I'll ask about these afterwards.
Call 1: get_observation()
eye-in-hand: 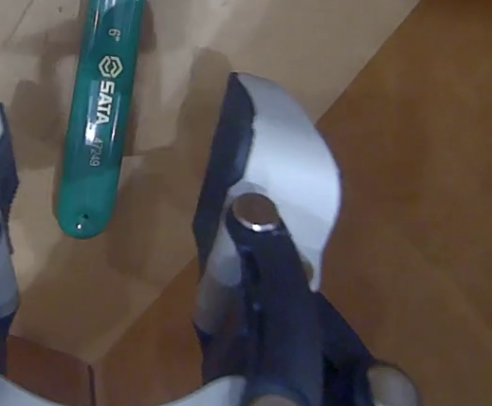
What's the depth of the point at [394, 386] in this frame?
8.1 cm
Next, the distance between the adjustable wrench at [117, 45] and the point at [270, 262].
8.9 cm
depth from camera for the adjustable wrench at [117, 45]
13.5 cm
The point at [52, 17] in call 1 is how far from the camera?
12.6 cm
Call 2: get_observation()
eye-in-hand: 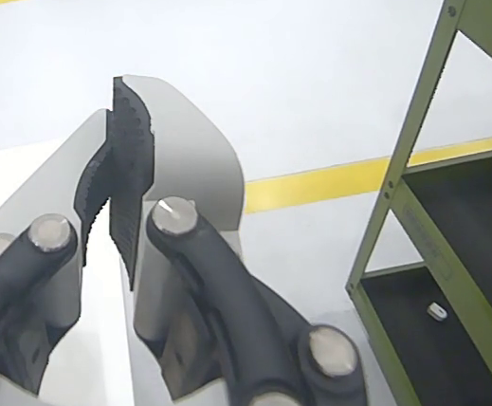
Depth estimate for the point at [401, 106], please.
149.6 cm
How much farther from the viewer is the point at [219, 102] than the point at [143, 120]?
139.1 cm
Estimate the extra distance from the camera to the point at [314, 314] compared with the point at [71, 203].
101.8 cm
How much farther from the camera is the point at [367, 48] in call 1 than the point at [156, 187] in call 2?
6.7 cm
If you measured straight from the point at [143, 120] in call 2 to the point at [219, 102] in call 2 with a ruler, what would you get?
142.5 cm
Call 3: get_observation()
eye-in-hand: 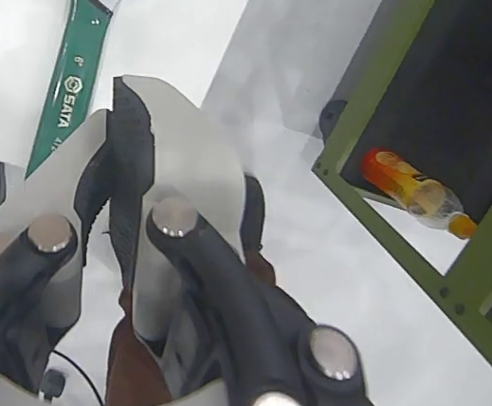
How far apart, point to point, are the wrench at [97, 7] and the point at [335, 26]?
74.6 cm
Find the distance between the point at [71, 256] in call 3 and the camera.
8.3 cm
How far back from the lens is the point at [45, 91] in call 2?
152.3 cm
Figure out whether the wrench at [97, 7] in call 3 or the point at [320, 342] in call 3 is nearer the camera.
The point at [320, 342] in call 3
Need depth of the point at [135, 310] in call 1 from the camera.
20.8 cm
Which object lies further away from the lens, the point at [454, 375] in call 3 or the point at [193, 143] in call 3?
The point at [454, 375] in call 3
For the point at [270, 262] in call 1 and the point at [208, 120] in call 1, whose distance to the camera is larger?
The point at [208, 120] in call 1
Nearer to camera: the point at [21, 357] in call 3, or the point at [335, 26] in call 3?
The point at [21, 357] in call 3
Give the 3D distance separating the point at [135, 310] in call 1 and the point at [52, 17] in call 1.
13.4 cm
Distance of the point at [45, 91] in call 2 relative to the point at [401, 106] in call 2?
119.4 cm
